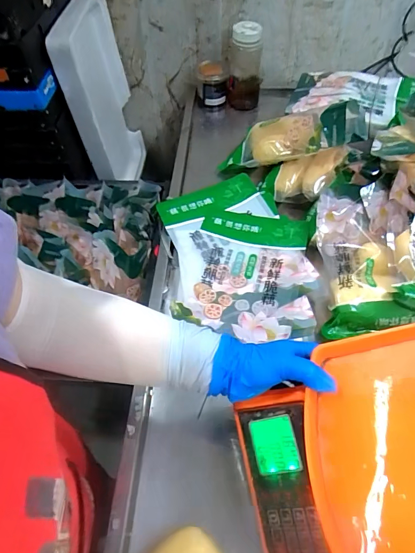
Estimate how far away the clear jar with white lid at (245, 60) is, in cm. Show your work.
Edges: (246, 21), (243, 110)
Actual size ≈ 23.0 cm
Apparent size = √((246 − 243)² + (110 − 21)²) = 89 px
Focal length ≈ 360 px
Distance from the camera = focal length × actual size ÷ apparent size = 360 × 23.0 ÷ 89 = 93.0 cm
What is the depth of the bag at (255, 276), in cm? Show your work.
Edges: (179, 277), (320, 276)
Actual size ≈ 24.4 cm
Apparent size = √((320 − 179)² + (277 − 276)²) = 141 px
Distance from the camera = focal length × actual size ÷ apparent size = 360 × 24.4 ÷ 141 = 62.3 cm
